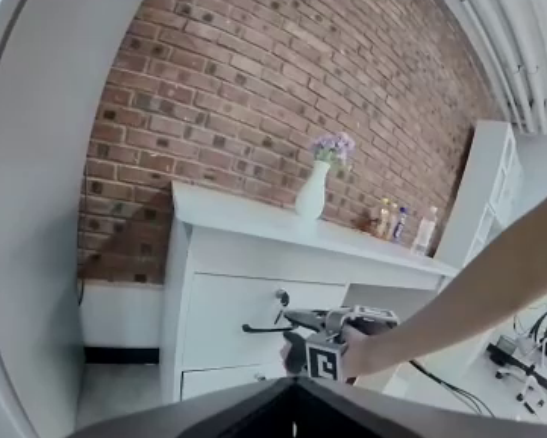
[request] Give the pixel coordinates of a rough red brick wall. Format: JSON
[reply] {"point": [264, 64]}
[request] Point to a white vase. Format: JSON
[reply] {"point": [314, 191]}
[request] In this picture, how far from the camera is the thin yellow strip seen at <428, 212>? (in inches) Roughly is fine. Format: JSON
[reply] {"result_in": null}
